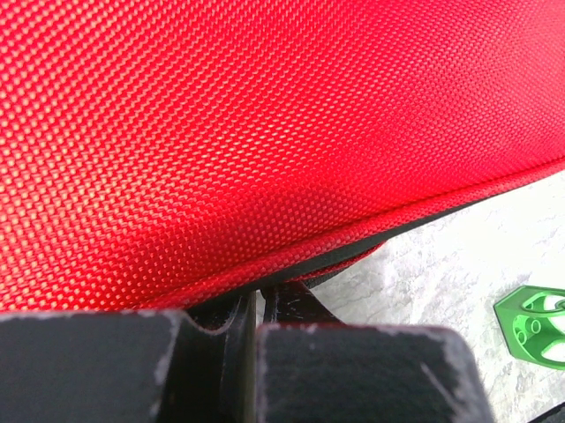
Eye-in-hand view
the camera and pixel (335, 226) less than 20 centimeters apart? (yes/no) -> yes
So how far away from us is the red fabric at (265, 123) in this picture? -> 9.0 centimeters
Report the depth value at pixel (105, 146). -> 8.0 centimeters
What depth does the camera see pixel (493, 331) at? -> 22.6 centimeters
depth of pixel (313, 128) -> 9.4 centimeters
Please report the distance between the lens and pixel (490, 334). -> 22.5 centimeters
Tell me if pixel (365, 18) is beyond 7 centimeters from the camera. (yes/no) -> yes
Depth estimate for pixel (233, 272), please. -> 8.7 centimeters
